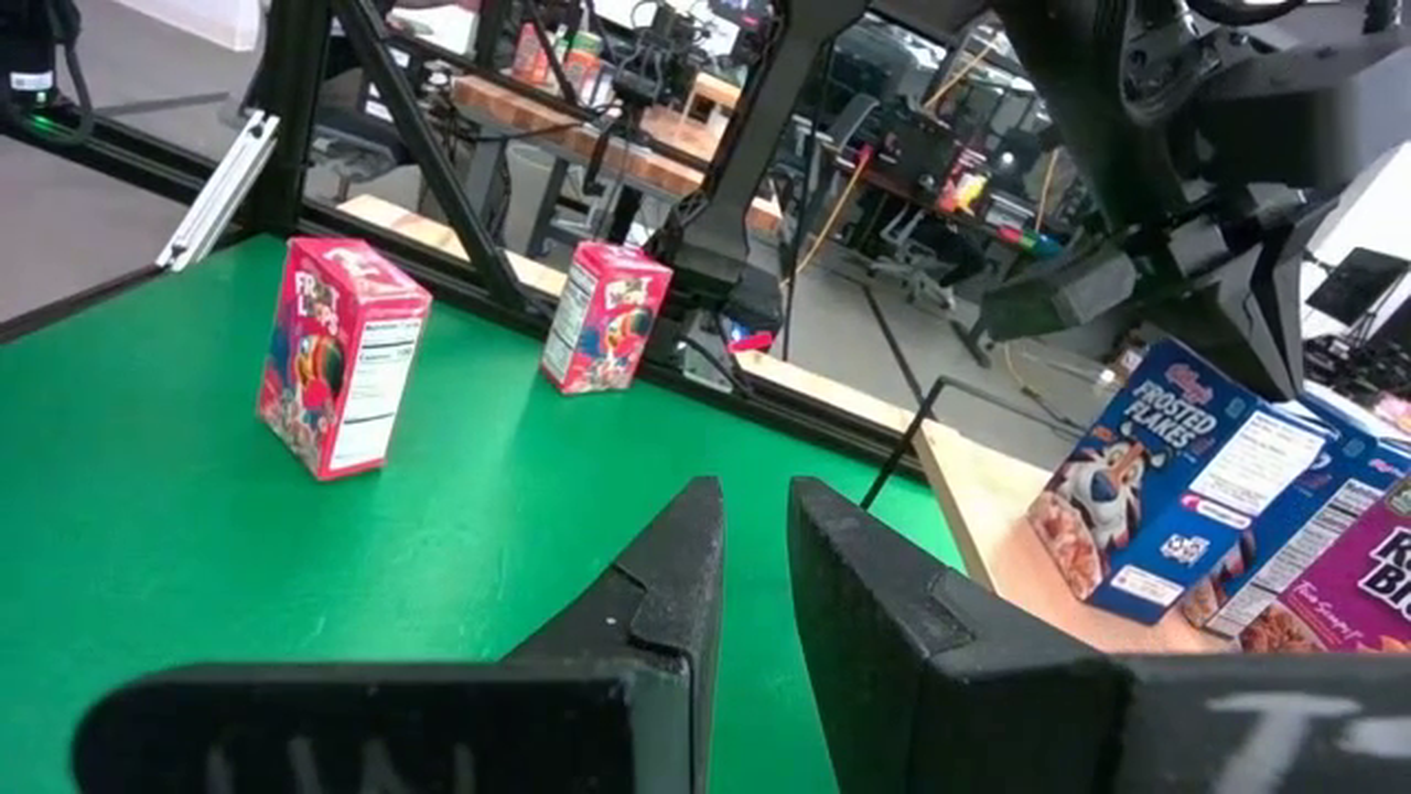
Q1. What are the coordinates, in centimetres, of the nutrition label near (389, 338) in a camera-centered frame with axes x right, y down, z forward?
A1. -17.0, -3.0, 39.1

